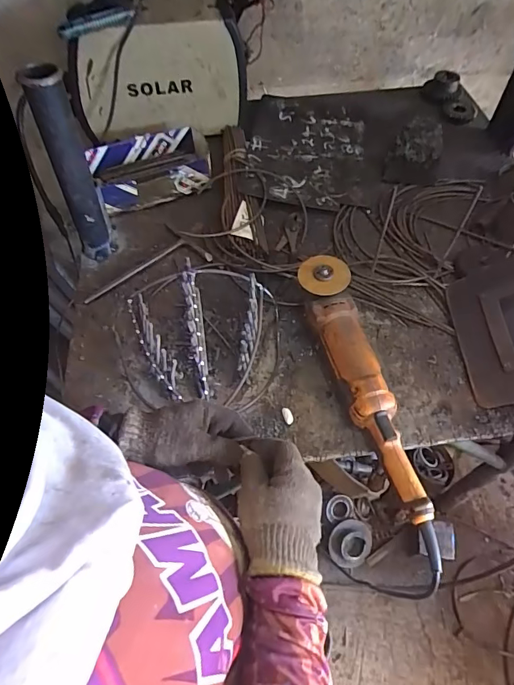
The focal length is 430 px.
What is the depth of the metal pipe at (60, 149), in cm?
64.6
